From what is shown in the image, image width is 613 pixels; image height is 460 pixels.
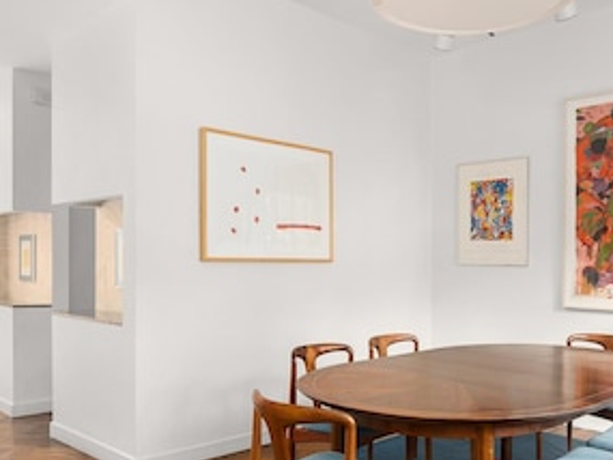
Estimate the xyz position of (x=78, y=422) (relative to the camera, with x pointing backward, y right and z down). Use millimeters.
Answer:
(-3769, -1312, 1120)

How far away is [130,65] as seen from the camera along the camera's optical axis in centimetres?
337

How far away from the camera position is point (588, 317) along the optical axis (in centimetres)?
400

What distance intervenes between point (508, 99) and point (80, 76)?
2765 mm

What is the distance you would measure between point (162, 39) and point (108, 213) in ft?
3.32

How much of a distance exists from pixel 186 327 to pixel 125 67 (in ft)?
4.53

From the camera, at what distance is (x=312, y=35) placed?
416cm

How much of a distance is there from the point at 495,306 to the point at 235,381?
195 centimetres

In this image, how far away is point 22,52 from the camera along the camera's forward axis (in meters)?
4.37

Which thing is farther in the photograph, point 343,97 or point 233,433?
point 343,97

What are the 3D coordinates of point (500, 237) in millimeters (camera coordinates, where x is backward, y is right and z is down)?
(-4461, 1358, 58)

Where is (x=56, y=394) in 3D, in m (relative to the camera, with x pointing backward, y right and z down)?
(-3.98, -1.51, 1.01)

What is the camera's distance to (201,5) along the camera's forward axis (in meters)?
3.60

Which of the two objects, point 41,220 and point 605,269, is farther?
point 41,220

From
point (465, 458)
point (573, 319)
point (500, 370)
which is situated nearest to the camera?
point (500, 370)

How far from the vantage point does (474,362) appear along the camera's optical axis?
2735 millimetres

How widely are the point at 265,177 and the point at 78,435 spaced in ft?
6.03

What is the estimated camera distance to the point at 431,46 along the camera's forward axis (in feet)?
15.9

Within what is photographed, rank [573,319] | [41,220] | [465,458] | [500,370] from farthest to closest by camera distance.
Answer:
[41,220] → [573,319] → [465,458] → [500,370]

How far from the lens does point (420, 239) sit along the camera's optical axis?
191 inches

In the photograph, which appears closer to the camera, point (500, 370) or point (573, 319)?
point (500, 370)

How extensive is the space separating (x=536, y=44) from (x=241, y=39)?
1.99 meters

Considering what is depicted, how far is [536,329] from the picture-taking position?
423 cm
